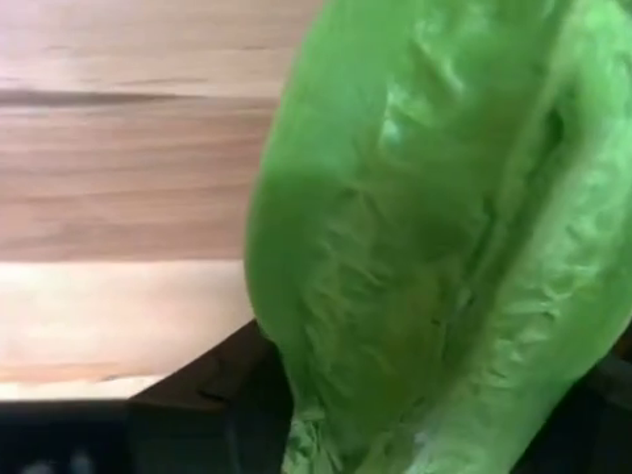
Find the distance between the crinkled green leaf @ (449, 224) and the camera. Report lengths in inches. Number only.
2.6
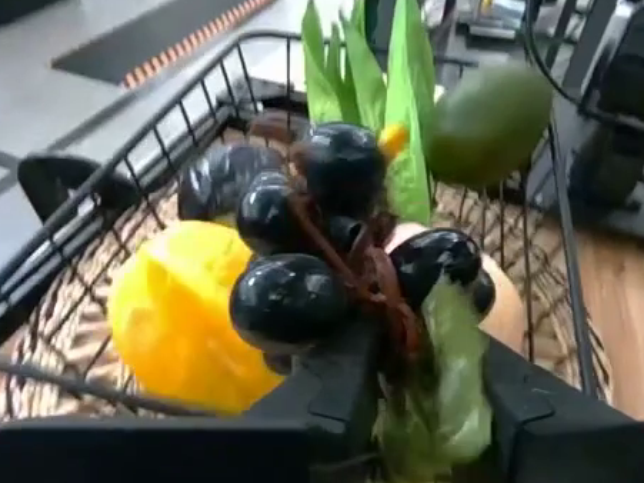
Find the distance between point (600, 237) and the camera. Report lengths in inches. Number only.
14.5
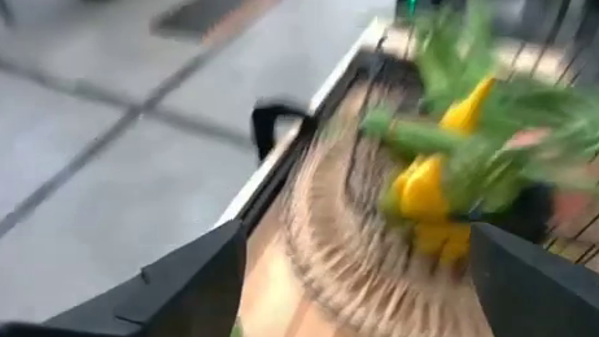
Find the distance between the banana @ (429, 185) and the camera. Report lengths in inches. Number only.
12.9
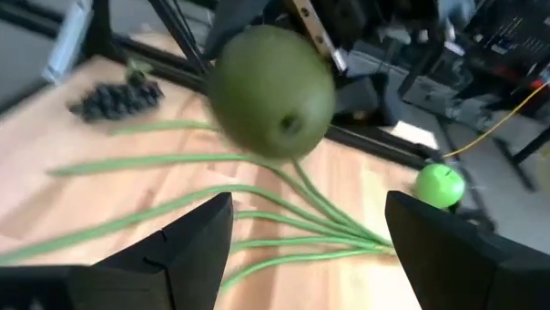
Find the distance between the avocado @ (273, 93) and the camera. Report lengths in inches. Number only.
4.9
